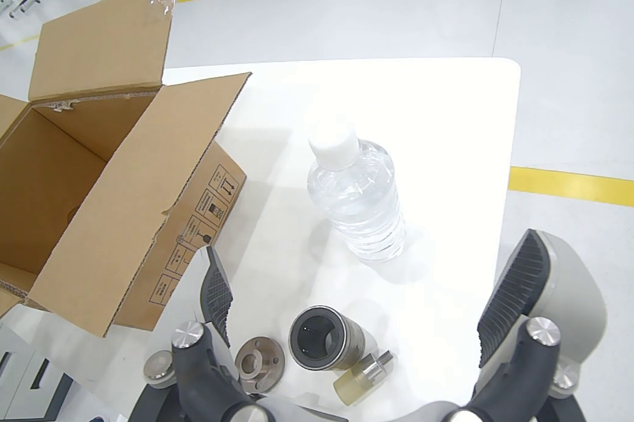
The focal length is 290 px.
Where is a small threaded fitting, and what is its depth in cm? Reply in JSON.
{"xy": [365, 373], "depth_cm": 25.7}
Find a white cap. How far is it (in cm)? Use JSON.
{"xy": [334, 145], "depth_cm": 17.3}
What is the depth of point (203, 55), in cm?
185.8
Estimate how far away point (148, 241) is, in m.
0.188
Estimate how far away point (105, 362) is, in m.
0.352
